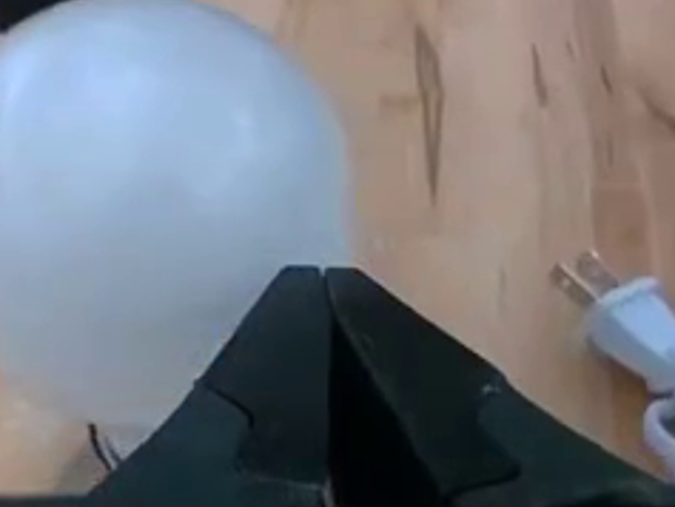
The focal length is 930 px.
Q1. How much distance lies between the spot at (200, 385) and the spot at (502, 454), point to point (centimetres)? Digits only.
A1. 2.4

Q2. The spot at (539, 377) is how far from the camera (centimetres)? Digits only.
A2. 26.1

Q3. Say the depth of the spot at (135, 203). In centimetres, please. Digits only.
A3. 11.1

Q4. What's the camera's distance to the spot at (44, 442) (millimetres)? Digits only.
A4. 248

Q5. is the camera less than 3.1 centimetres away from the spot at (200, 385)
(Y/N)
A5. N

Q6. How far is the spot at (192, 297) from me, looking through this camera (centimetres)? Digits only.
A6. 11.3

